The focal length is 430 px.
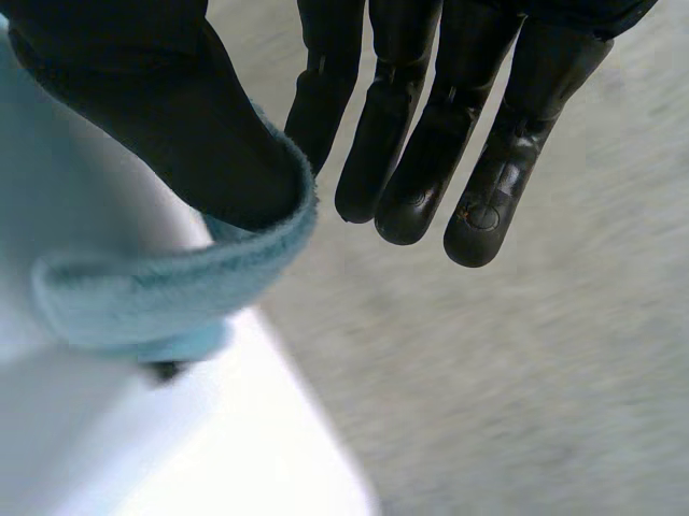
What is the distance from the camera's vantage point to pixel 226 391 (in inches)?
19.58

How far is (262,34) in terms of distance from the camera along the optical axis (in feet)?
1.970

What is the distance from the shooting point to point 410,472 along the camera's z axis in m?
0.615

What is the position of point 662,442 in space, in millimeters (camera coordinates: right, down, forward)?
(431, 252, 562)

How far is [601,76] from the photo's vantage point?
54.1cm

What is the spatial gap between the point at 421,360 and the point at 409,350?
2.1 centimetres

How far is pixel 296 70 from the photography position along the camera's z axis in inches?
23.54

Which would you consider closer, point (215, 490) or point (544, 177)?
point (215, 490)

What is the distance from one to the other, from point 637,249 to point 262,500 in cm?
55.3

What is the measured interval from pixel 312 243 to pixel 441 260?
18.4 centimetres

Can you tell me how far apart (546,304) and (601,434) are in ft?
0.635

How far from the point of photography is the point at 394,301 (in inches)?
23.67

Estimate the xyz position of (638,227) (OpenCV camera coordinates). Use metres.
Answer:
(0.390, -0.036, 0.549)

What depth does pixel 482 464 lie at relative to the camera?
59.8 cm

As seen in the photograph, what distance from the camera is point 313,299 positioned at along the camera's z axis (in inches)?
24.34

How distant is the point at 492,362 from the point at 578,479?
0.199m

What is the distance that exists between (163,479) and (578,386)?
521mm

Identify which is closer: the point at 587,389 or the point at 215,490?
the point at 215,490

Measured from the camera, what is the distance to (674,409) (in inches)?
21.94

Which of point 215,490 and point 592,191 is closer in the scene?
point 215,490

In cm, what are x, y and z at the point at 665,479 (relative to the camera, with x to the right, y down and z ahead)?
(43.6, 30.3, 56.4)
